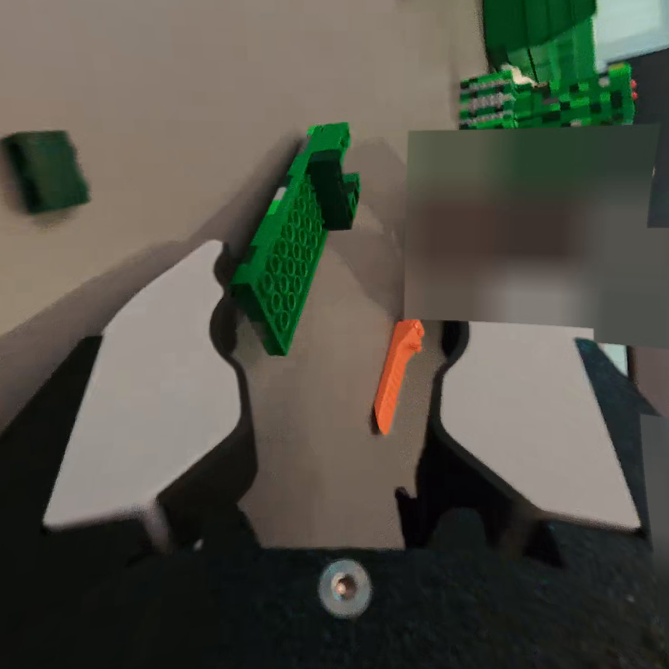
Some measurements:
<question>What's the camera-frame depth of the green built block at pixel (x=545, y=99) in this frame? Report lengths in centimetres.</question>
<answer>39.7 cm</answer>
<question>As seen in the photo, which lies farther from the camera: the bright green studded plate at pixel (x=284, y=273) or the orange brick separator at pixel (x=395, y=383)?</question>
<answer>the orange brick separator</answer>
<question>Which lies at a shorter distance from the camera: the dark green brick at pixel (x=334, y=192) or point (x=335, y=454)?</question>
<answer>the dark green brick at pixel (x=334, y=192)</answer>
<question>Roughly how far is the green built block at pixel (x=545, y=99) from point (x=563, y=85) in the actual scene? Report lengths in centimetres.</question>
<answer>2.0 cm</answer>
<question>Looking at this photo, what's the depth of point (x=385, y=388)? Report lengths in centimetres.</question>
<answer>24.9 cm</answer>
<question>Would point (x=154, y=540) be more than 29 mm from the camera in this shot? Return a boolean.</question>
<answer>true</answer>
